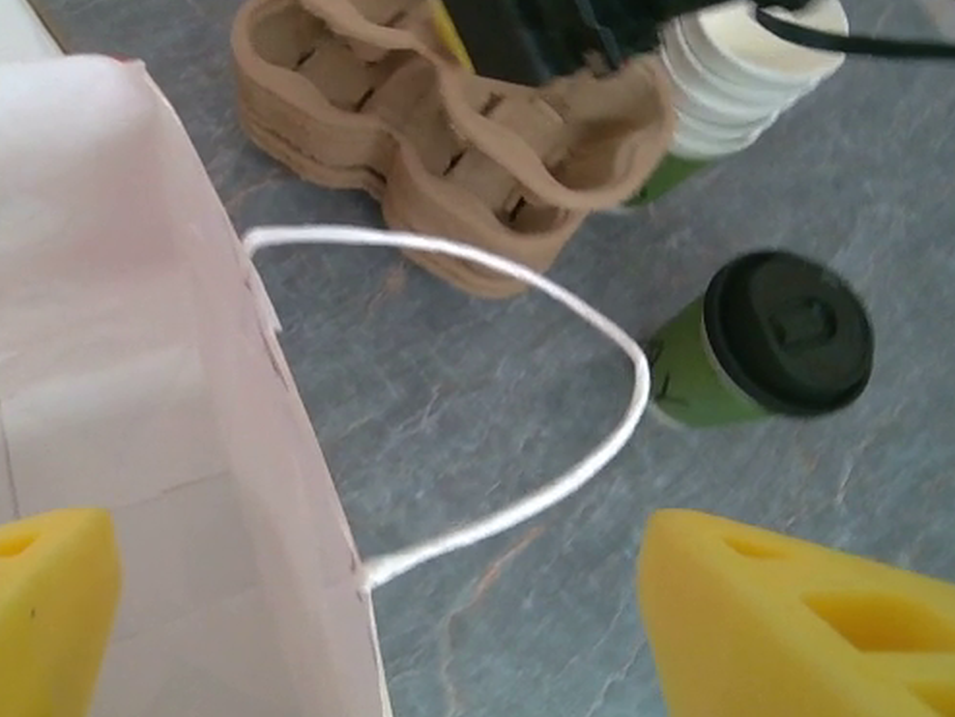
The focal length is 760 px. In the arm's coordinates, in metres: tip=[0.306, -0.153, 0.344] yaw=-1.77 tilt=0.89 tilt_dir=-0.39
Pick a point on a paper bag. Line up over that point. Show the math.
Paper bag: pixel (18, 221)
Where the gripper would land: (242, 589)
Error right in the picture ≈ -0.087 m
Error up in the picture ≈ 0.106 m
Picture right, in the arm's axes = (cos(yaw), sin(yaw)) = (cos(-1.77), sin(-1.77)) = (-0.198, -0.980)
Picture up, in the arm's axes = (-sin(yaw), cos(yaw)) = (0.980, -0.198)
Move = error right * picture right + error up * picture up = -0.087 * (-0.198, -0.980) + 0.106 * (0.980, -0.198) = (0.121, 0.064) m
Goal = tip + move = (0.306, -0.153) + (0.121, 0.064) = (0.427, -0.089) m
Length of the move = sqrt(0.121^2 + 0.064^2) = 0.137 m
Lined up already (within 0.02 m)? 0.137 >= 0.02, so no
